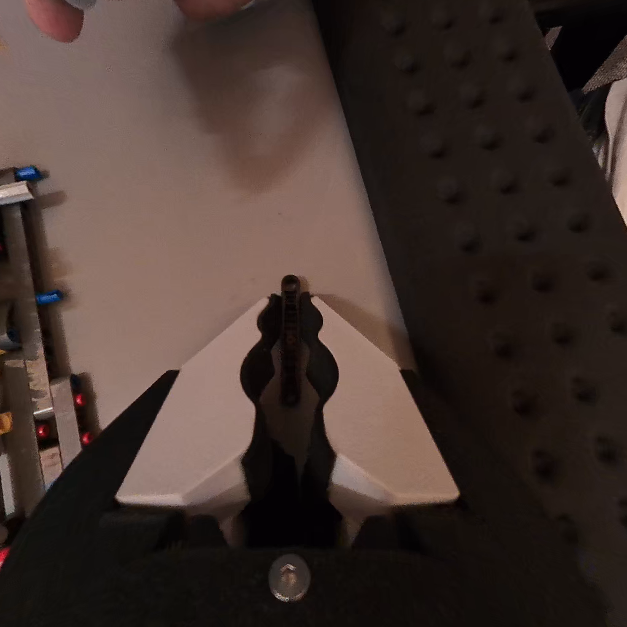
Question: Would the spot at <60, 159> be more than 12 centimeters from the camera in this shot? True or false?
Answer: True

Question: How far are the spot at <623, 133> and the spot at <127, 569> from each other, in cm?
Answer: About 30.6 centimeters

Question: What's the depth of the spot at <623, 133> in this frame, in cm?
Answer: About 22.1 centimeters

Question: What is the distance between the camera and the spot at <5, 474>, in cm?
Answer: About 12.2 centimeters

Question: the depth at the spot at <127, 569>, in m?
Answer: About 0.046 meters

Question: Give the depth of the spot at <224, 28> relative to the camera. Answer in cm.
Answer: About 19.2 centimeters

